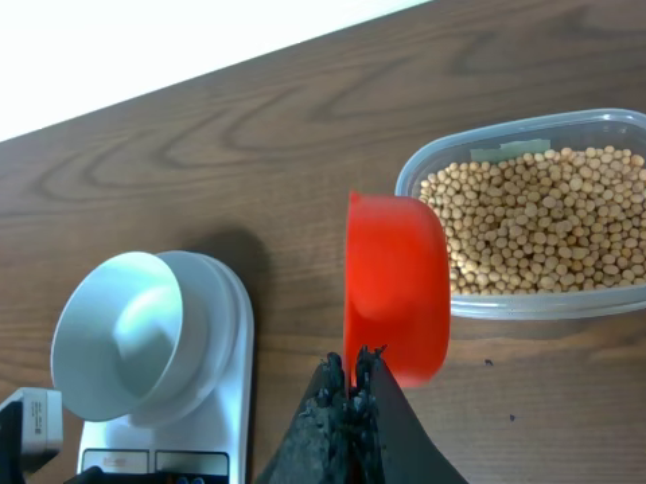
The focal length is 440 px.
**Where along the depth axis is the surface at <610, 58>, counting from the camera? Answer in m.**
0.333 m

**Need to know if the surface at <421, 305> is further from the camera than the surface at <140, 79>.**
no

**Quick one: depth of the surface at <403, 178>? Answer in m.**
0.281 m

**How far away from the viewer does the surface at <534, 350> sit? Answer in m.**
0.280 m

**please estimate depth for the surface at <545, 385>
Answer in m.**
0.270 m

